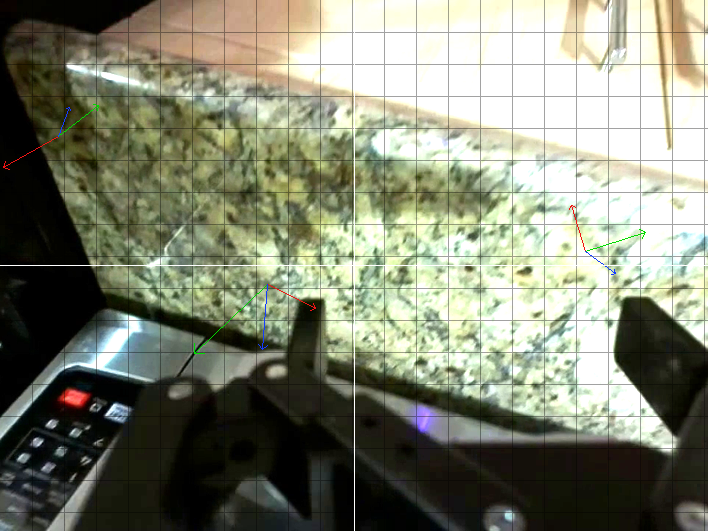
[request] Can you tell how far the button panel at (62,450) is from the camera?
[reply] It's roughly 384 mm from the lens.
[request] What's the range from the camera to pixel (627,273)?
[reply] It's 270 mm away.
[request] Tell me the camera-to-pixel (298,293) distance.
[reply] 377 mm or so.
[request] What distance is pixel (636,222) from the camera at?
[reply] Its depth is about 250 mm.
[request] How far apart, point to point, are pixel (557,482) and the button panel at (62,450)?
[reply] ~391 mm
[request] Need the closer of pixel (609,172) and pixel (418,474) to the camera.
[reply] Pixel (418,474) is nearer.
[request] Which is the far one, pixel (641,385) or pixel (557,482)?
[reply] Probably pixel (641,385).
